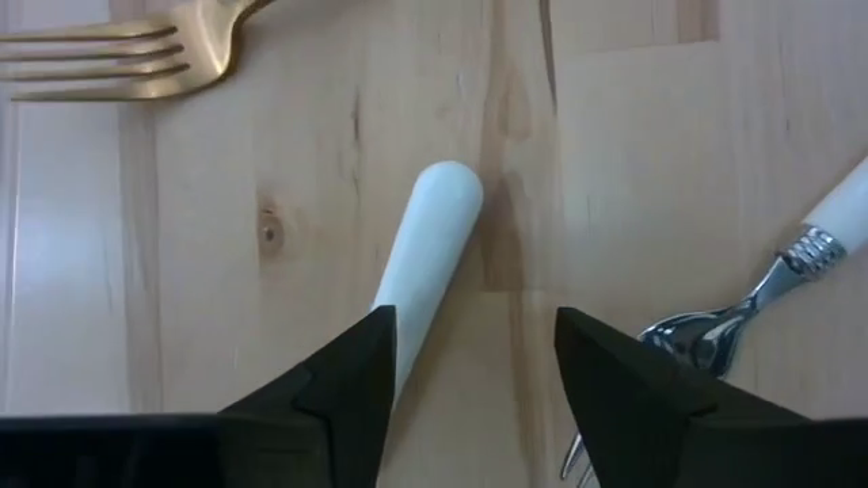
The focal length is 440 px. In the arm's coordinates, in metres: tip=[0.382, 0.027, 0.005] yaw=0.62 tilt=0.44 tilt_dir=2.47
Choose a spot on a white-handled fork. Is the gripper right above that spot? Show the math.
White-handled fork: pixel (427, 251)
Spot straight below the gripper: (480, 320)
Gap right in the image ~ -0.012 m
Gap up in the image ~ 0.019 m
Image right, in the arm's axes = (cos(yaw), sin(yaw)) = (cos(0.62), sin(0.62)) = (0.814, 0.581)
Image up, in the arm's axes = (-sin(yaw), cos(yaw)) = (-0.581, 0.814)
Move = gap right * image right + gap up * image up = -0.012 * (0.814, 0.581) + 0.019 * (-0.581, 0.814) = (-0.021, 0.008) m
Goal = tip + move = (0.382, 0.027) + (-0.021, 0.008) = (0.361, 0.035) m
Distance to move = sqrt((-0.021)**2 + 0.008**2) = 0.022 m
Lined up (within 0.02 m)? 0.022 >= 0.02, so no
